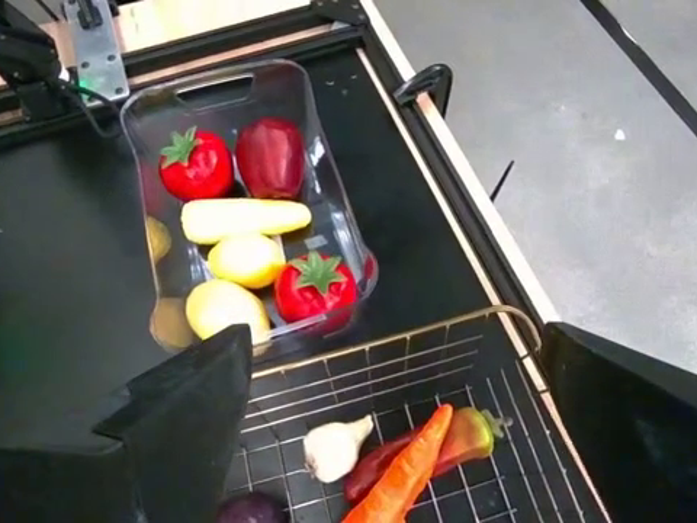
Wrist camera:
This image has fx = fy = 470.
The camera depth at the surface at 265,414 is 41 cm.
Measured from the camera, the surface at 484,298 is 45 cm away.
The camera is separated from the surface at 439,491 by 39 cm.
The z-distance from the camera to the surface at 350,477 is 38 cm.
The range from the camera to the surface at 202,497 is 8 cm.
The camera depth at the surface at 86,106 is 53 cm.
The surface at 360,286 has a depth from the camera of 44 cm.
